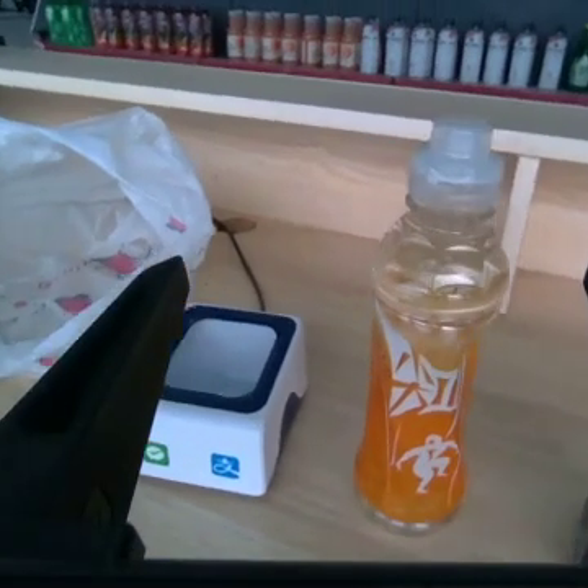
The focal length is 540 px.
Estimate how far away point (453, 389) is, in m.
0.26
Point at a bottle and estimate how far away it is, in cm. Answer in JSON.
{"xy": [441, 268], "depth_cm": 22.4}
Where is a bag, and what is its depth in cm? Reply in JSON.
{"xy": [2, 218], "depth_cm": 59.7}
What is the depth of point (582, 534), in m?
0.31
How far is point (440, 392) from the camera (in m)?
0.26
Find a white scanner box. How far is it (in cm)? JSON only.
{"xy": [234, 383], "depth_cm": 34.0}
